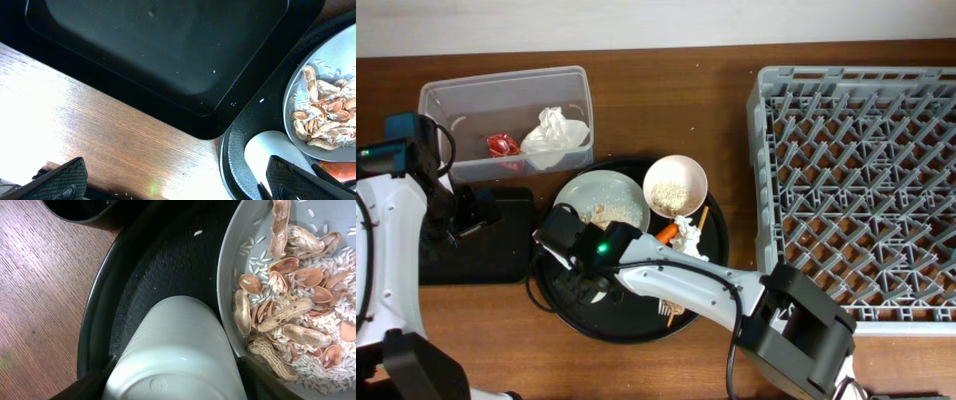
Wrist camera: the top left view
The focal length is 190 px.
lens-to-shallow black tray near <155, 49> distance:
0.219 m
the spot at <107, 71> depth estimate:
0.228 m
depth of the spot at <268, 190>:
0.206 m
the spot at <238, 190> range from camera:
0.303 m
measured distance the spot at <268, 190> to the shallow black tray near <155, 49>:
0.207 m
farther from viewpoint the spot at <290, 44> vs the spot at <249, 72>:
the spot at <249, 72>
the spot at <115, 115> depth value:
0.261 m
the spot at <271, 12> observed depth:
0.198 m
